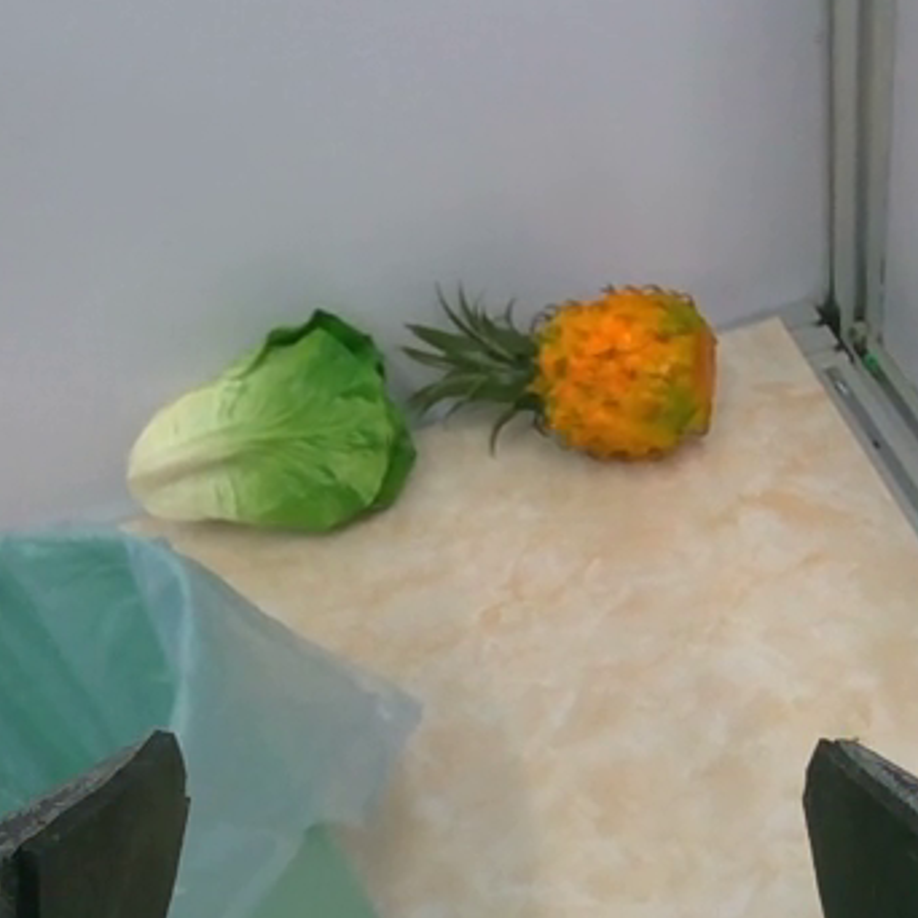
**Question:** Which direction, left or right, would the pineapple need to go to end up on the other side of the lettuce as seen by the camera? Return JSON.
**Answer:** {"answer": "left"}

**Question:** Which horizontal direction in the image must a gripper holding the lettuce go to deliver it to the pineapple, left or right? Return JSON.
**Answer:** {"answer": "right"}

